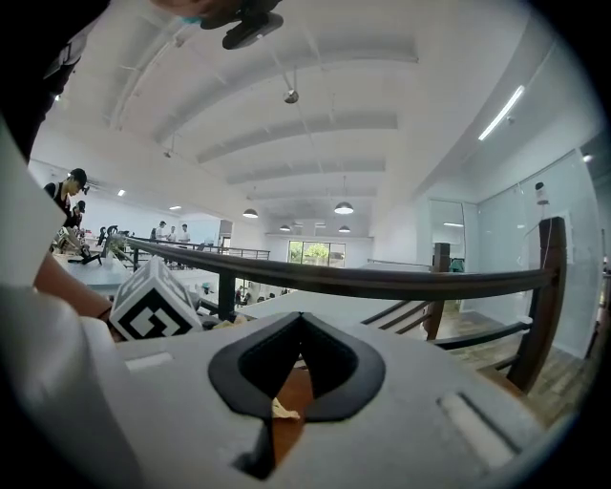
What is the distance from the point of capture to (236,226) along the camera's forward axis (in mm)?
5179

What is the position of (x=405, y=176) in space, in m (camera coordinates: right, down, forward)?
(1.908, -1.215, 2.250)

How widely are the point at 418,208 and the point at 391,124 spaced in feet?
5.95

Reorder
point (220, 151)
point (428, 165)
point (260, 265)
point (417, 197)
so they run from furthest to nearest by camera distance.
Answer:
point (220, 151) → point (417, 197) → point (428, 165) → point (260, 265)

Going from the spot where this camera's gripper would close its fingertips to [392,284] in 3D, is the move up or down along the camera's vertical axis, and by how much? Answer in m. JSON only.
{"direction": "down", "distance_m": 0.062}

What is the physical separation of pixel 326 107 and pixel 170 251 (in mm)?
3206

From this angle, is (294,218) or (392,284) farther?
(294,218)

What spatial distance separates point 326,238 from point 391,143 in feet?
12.79

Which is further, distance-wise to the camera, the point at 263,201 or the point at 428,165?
the point at 263,201

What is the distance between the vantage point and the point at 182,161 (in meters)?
3.48

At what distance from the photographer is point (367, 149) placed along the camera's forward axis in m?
3.09

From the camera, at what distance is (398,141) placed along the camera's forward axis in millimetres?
2315

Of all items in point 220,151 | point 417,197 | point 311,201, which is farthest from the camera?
point 311,201

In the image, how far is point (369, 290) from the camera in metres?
0.36

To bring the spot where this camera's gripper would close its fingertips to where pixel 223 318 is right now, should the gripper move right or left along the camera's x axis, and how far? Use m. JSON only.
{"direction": "left", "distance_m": 0.309}

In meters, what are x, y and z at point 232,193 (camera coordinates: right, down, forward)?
(-2.706, -1.819, 5.061)

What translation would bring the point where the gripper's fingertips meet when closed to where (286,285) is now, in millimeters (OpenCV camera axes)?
(-43, 81, 322)

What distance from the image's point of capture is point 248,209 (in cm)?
453.3

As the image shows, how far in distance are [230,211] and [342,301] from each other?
195.16 inches

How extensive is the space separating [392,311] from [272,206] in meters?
5.59

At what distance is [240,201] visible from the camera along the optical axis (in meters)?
5.32

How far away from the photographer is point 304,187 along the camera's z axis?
16.511 feet

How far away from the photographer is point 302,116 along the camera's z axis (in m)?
1.81

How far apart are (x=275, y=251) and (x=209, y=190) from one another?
3469mm

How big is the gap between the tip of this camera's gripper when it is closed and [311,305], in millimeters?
1934

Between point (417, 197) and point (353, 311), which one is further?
point (417, 197)

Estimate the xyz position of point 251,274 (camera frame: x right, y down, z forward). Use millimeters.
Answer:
(-175, 113, 466)
